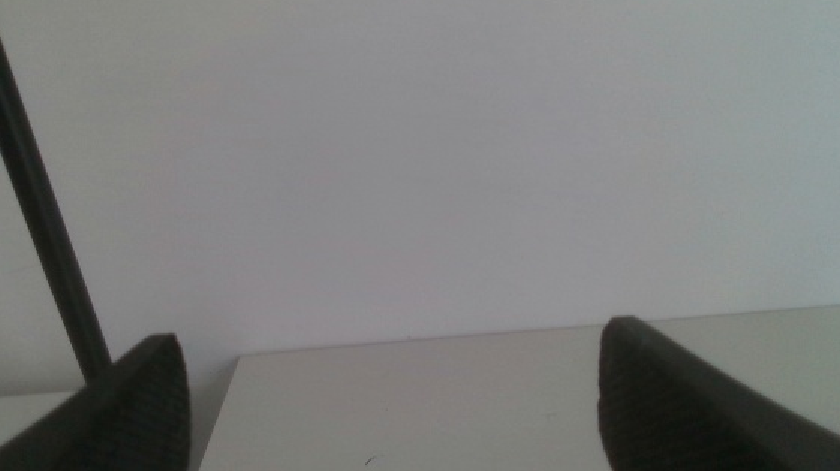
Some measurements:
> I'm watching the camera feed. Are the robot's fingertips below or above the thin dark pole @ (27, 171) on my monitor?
In the picture, the robot's fingertips are below the thin dark pole @ (27, 171).
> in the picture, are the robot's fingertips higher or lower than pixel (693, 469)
The robot's fingertips are higher in the picture.
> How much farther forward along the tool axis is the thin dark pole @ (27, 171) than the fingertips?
The thin dark pole @ (27, 171): 11.2 inches.
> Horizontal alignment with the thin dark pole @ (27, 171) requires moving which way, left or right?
Left for the thin dark pole @ (27, 171).
